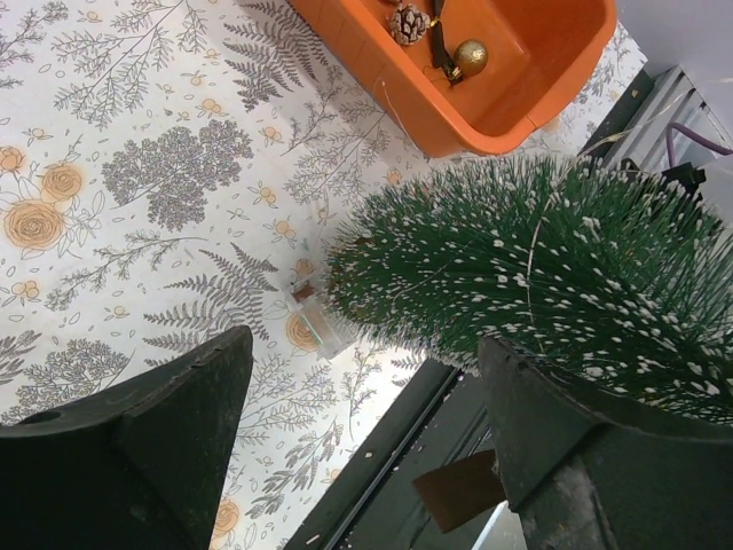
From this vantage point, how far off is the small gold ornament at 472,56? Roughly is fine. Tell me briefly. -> I'd say 49 centimetres.
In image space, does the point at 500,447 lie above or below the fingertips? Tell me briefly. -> In the photo, the point at 500,447 is below the fingertips.
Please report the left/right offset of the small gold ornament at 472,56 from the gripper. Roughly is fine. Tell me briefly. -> 11 centimetres right, more or less.
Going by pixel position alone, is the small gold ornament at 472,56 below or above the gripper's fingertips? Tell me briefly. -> In the picture, the small gold ornament at 472,56 is above the gripper's fingertips.
